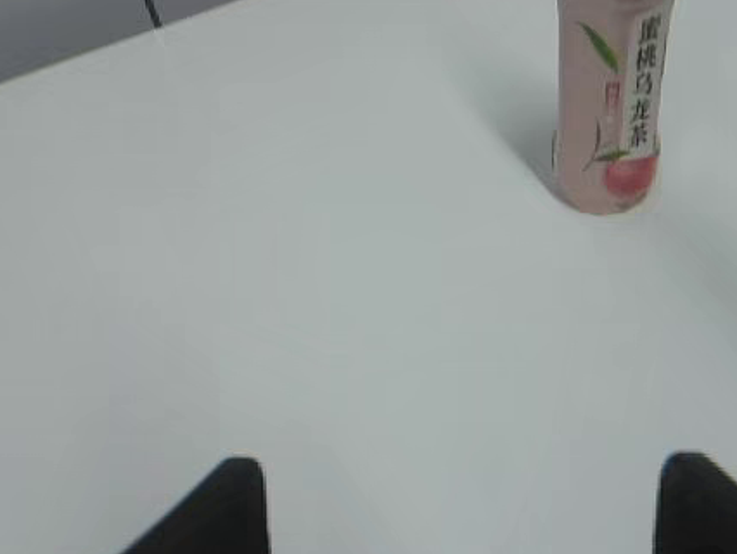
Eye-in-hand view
So how far away from us is the surface at (x=713, y=193) in this picture? Use cm. A rough figure will do. Use a full sentence. Answer: As far as I can tell, the surface at (x=713, y=193) is 51 cm from the camera.
So how far away from us is the surface at (x=336, y=180) in this picture? Use cm. A rough figure will do. Use a full sentence. Answer: As far as I can tell, the surface at (x=336, y=180) is 56 cm from the camera.
So how far away from us is the surface at (x=208, y=437) in this picture? Use cm. A rough figure will do. Use a full sentence. Answer: As far as I can tell, the surface at (x=208, y=437) is 45 cm from the camera.
